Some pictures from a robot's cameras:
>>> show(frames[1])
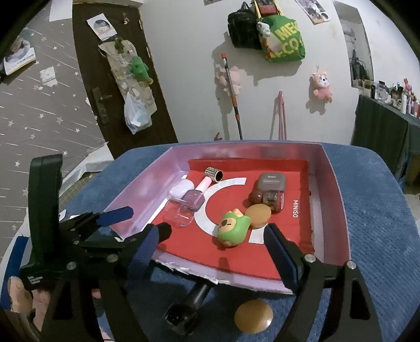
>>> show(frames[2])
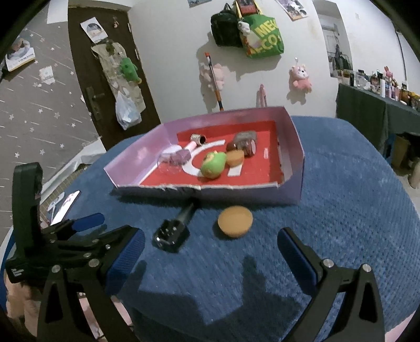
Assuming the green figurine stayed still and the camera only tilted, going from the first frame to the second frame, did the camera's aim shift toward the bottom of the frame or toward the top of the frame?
toward the bottom of the frame
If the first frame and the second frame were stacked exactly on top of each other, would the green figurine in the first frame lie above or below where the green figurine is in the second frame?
below
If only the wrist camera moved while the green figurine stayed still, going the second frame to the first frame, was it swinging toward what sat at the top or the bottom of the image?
the top
